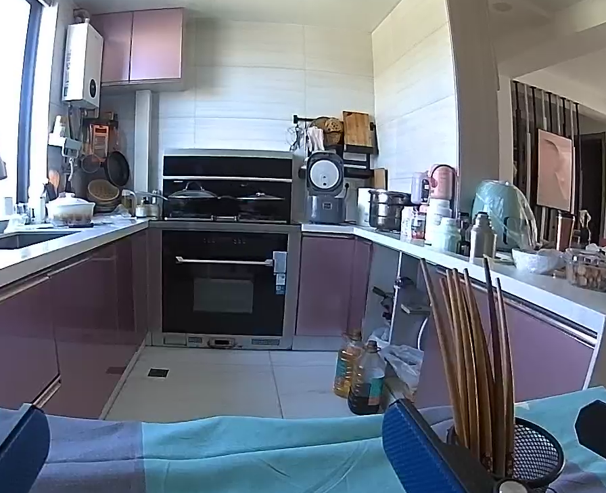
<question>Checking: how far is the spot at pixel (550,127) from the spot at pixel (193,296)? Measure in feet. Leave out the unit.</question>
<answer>12</answer>
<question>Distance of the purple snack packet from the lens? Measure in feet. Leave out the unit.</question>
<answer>Not in the image.</answer>
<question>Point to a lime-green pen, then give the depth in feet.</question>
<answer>Can't see any lime-green pen.</answer>
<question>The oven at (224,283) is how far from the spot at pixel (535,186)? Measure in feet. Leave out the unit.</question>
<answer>10</answer>
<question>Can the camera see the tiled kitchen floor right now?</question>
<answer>Yep.</answer>
